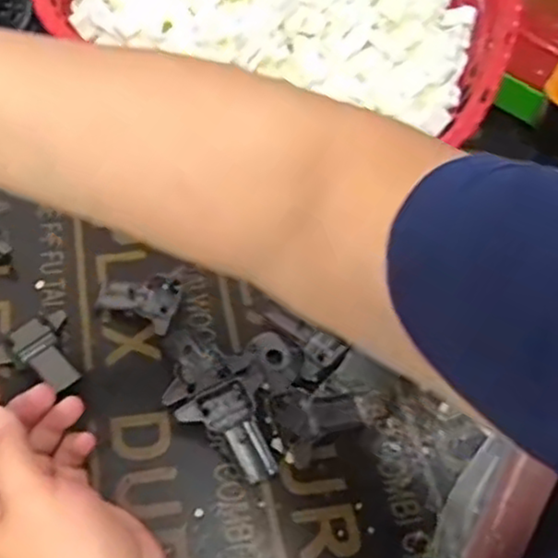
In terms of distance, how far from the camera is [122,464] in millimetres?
425

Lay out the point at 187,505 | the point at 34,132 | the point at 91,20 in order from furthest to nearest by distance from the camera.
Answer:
the point at 91,20 > the point at 187,505 > the point at 34,132

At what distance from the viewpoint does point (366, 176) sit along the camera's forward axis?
12.46 inches

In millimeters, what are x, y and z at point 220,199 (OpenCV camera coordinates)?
(-27, -36, 316)

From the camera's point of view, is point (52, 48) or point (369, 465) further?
point (369, 465)

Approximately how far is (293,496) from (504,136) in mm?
362

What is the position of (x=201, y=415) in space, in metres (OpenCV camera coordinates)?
(-0.048, 0.082, 0.428)

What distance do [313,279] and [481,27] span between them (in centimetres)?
34.9

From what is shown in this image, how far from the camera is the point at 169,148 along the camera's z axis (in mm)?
303

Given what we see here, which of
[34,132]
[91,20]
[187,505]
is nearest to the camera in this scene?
[34,132]

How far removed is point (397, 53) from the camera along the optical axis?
574 mm

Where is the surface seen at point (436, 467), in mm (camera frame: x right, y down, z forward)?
(92, 113, 451)

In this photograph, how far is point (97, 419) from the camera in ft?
1.420

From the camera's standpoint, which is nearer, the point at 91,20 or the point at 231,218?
the point at 231,218

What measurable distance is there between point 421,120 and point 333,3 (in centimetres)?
14.1

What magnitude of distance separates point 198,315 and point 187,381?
0.176ft

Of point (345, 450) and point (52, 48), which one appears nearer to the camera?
point (52, 48)

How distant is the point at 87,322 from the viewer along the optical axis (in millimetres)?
468

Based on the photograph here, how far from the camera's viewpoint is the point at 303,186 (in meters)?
0.313

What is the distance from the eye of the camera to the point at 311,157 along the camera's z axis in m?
0.314

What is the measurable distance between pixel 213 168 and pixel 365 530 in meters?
0.239

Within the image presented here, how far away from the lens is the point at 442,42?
1.835 feet

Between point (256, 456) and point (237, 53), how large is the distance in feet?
0.945
